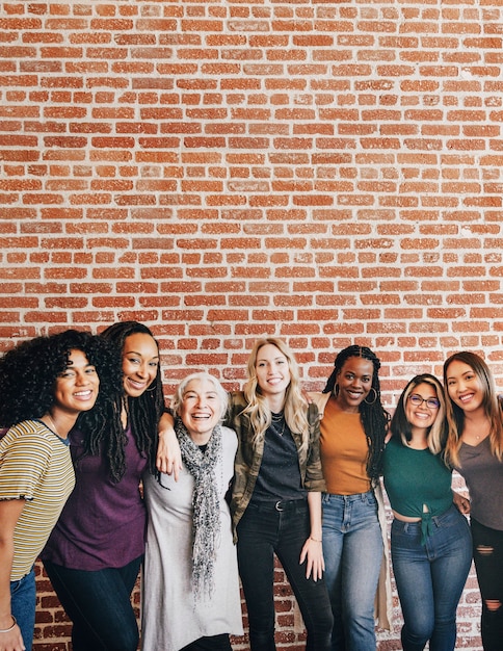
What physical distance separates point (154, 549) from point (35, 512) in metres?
0.57

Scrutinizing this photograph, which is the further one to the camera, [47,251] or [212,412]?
[47,251]

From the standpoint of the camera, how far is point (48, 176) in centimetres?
342

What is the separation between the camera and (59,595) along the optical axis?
253 centimetres

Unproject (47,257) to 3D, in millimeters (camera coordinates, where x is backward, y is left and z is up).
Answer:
(-3395, 1076, 359)

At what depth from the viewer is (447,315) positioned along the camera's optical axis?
3.52 meters

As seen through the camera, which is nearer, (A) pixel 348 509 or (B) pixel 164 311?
(A) pixel 348 509

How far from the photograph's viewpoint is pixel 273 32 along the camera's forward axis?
11.5ft

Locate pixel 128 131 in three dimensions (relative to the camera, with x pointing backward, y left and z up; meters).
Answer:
(-3.45, 0.66, 1.04)

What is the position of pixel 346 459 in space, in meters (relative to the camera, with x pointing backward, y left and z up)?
(-2.92, -0.43, -0.61)

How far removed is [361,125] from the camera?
353 centimetres

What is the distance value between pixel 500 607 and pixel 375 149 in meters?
2.37

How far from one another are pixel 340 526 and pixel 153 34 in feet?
8.88

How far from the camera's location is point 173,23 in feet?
11.4

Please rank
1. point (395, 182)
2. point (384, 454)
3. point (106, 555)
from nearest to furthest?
point (106, 555) → point (384, 454) → point (395, 182)

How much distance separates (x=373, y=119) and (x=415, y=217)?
1.93 ft

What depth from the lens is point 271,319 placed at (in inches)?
136

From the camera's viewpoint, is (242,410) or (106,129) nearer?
(242,410)

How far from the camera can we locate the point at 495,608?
293 centimetres

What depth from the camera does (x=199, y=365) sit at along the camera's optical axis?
11.2ft

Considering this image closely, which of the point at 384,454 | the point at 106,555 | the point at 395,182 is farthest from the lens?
the point at 395,182

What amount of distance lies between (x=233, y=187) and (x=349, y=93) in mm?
832

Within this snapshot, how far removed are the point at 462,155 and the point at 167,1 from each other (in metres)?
1.82
